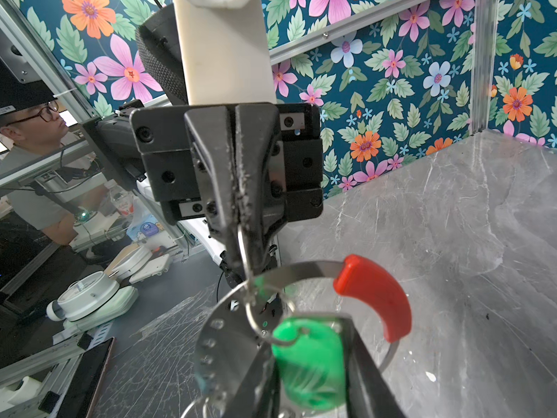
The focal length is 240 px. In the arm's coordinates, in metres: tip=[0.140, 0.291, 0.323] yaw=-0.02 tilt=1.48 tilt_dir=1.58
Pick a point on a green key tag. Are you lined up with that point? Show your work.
Green key tag: pixel (309, 368)
Going straight down, the gripper lands at: (309, 339)
Error right in the picture ≈ 0.002 m
Error up in the picture ≈ -0.014 m
Picture right, in the arm's axes = (cos(yaw), sin(yaw)) = (cos(-0.02), sin(-0.02)) = (1.000, -0.020)
Picture up, in the arm's axes = (-sin(yaw), cos(yaw)) = (0.020, 1.000)
Move = error right · picture right + error up · picture up = 0.002 · (1.000, -0.020) + (-0.014) · (0.020, 1.000) = (0.002, -0.014) m
New position = tip + move = (0.140, 0.291) + (0.002, -0.014) = (0.142, 0.277) m
Length of the move = √(0.002² + (-0.014)²) = 0.014 m
Lined up (within 0.02 m)? 0.014 < 0.02, so yes
